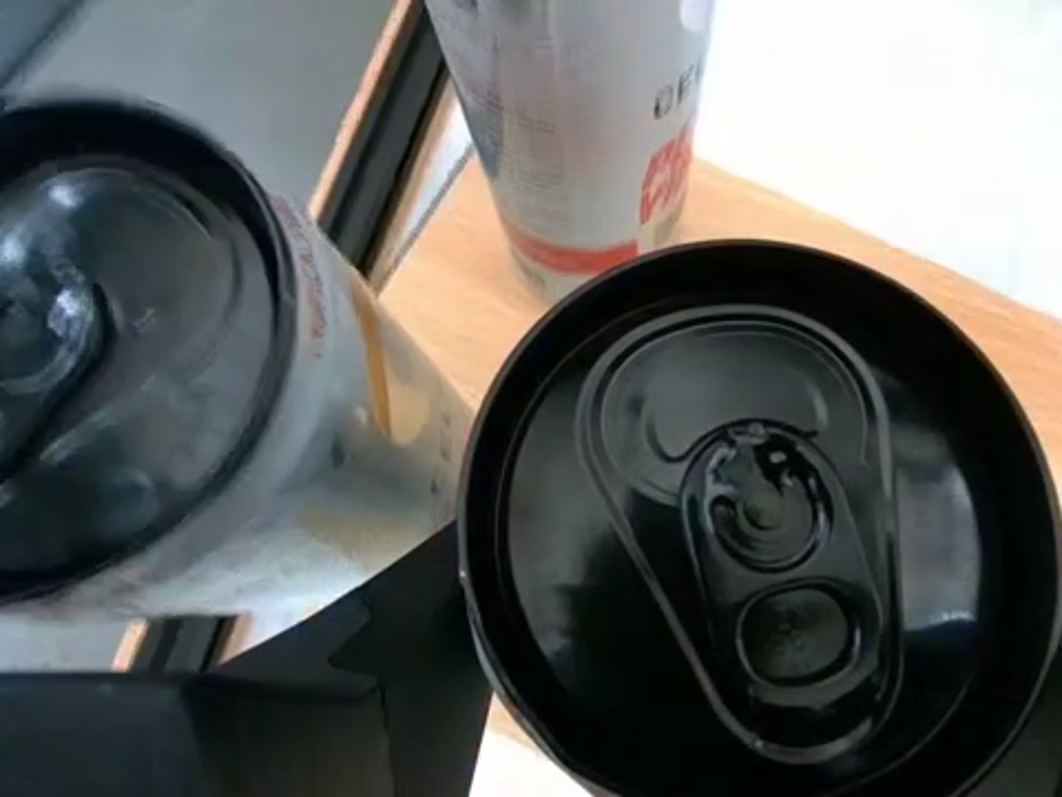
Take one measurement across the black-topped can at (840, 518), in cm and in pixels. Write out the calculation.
Real span ≈ 6.2 cm
Opposite edges: (461, 518), (1058, 518)
Span in pixels = 1058 − 461 = 597 px
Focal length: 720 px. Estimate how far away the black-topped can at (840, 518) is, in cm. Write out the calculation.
Depth = focal length × real span ÷ span in pixels = 720 × 6.2 ÷ 597 = 7.5 cm
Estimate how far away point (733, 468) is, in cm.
7.8
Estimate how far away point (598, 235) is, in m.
0.184
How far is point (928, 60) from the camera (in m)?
0.313
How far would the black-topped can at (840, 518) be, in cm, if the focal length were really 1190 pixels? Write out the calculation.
Depth = focal length × real span ÷ span in pixels = 1190 × 6.2 ÷ 597 = 12.4 cm
